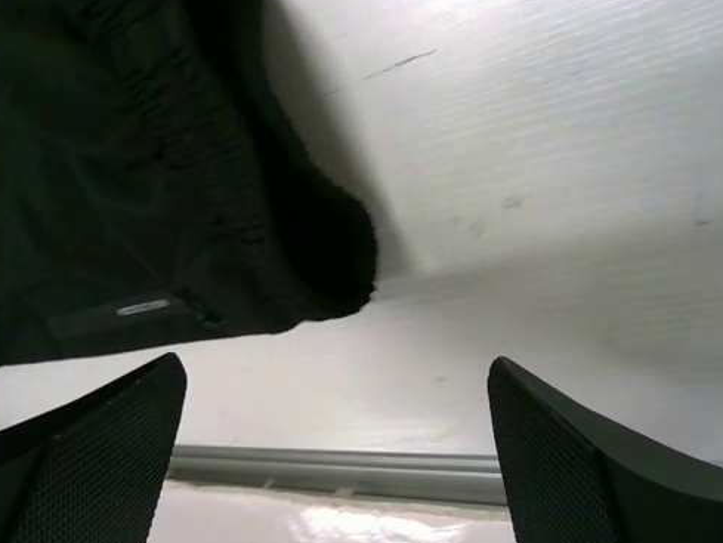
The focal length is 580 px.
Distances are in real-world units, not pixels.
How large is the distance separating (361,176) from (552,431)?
11.6 centimetres

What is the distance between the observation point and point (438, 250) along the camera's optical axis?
0.196 metres

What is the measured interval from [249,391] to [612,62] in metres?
0.211

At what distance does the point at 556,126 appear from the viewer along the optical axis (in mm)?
160

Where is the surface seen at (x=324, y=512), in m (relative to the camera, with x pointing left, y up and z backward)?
(0.020, -0.129, -0.303)

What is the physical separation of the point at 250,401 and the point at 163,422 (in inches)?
6.10

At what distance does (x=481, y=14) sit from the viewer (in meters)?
0.155

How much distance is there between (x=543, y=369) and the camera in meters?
0.202

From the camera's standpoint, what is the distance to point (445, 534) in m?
0.269

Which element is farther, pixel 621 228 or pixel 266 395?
pixel 266 395

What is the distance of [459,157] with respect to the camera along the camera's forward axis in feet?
0.581

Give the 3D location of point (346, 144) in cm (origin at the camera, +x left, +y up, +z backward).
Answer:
(0.5, 4.1, -19.1)

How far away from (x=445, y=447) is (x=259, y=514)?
14.7 centimetres

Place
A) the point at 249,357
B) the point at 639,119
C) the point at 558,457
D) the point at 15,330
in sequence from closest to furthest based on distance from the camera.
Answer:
the point at 558,457 → the point at 639,119 → the point at 249,357 → the point at 15,330

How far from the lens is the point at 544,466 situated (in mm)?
105

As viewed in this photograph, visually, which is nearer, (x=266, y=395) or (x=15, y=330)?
(x=266, y=395)

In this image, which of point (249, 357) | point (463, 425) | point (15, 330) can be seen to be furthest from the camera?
point (15, 330)

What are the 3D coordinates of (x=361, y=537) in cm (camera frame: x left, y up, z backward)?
(0.0, -14.1, -30.1)

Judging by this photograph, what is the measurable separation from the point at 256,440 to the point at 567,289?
0.626 feet

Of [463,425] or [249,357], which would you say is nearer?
[463,425]

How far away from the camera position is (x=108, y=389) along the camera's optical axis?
0.379 feet

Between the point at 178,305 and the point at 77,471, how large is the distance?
0.565ft

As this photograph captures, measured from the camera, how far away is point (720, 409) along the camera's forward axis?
18.1 cm
